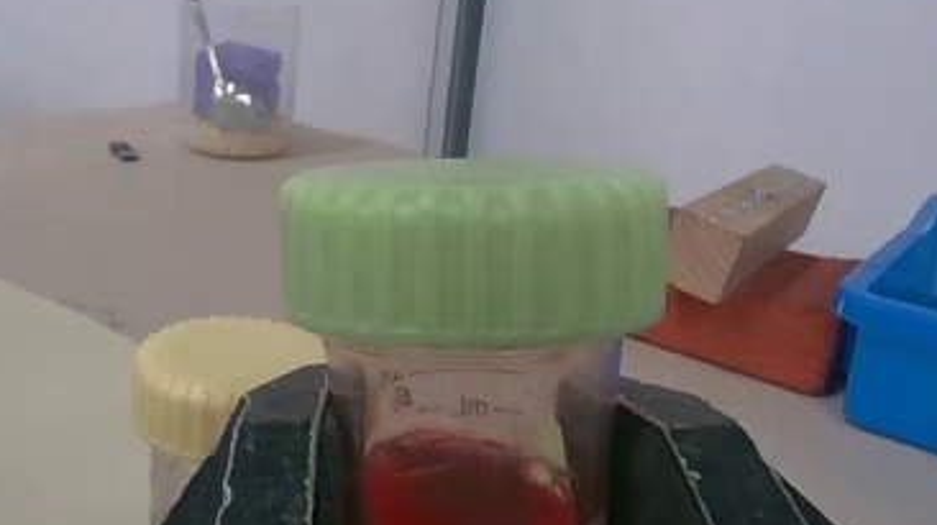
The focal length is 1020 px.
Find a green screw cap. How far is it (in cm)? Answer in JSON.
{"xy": [408, 252], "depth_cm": 7.2}
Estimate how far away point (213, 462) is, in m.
0.08
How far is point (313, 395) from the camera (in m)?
0.09
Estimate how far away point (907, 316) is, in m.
0.39
